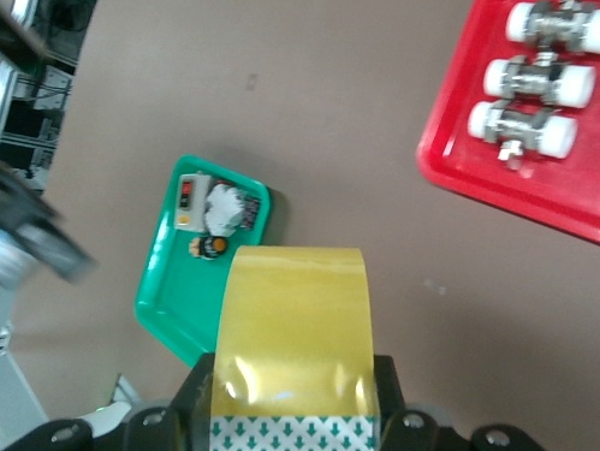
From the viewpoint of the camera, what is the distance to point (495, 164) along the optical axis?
1.731 ft

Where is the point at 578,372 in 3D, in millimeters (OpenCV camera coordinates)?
(283, 149, 456)

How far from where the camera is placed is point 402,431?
111mm

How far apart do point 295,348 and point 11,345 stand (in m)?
1.488

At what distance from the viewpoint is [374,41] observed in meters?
0.659

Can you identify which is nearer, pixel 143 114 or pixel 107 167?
pixel 143 114

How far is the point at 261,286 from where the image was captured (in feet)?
0.616

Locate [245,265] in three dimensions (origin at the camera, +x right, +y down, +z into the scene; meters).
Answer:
(-0.022, 0.016, 0.197)

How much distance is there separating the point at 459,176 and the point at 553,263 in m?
0.145

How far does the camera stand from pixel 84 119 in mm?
1230

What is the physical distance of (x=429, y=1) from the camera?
60.6 centimetres

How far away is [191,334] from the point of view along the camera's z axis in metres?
0.844

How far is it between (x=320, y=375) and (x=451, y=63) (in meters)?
0.488

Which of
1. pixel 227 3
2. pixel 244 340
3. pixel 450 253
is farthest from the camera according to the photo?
pixel 227 3

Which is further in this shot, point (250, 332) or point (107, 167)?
point (107, 167)

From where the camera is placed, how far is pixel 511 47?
1.702 feet

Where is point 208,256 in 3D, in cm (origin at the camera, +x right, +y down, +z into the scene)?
(-15.4, 5.3, 80.4)

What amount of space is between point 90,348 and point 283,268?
103.9 cm

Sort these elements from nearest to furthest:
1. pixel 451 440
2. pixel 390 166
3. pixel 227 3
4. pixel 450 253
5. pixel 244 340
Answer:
pixel 451 440 → pixel 244 340 → pixel 450 253 → pixel 390 166 → pixel 227 3

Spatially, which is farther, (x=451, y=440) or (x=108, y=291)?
(x=108, y=291)

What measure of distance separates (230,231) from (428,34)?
42.8 cm

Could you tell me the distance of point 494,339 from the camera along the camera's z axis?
51.3 cm

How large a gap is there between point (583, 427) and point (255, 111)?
647 mm
